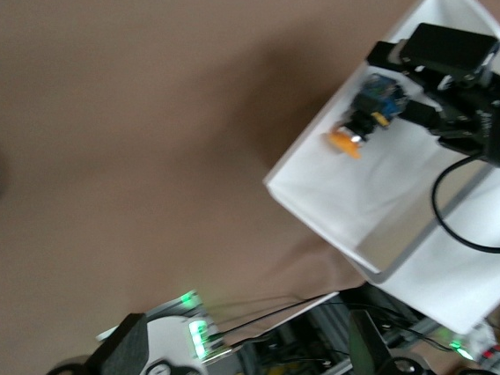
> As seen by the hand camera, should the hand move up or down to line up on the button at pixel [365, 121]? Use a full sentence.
In the camera picture, the jaws need to travel toward the button at pixel [365, 121] by going up.
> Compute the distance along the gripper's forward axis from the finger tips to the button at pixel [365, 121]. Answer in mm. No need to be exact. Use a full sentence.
Only counting the approach direction, the button at pixel [365, 121] is forward of the fingertip plane by 198 mm.
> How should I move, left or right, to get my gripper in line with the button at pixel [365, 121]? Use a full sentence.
With the gripper as reference, the button at pixel [365, 121] sits to the right.
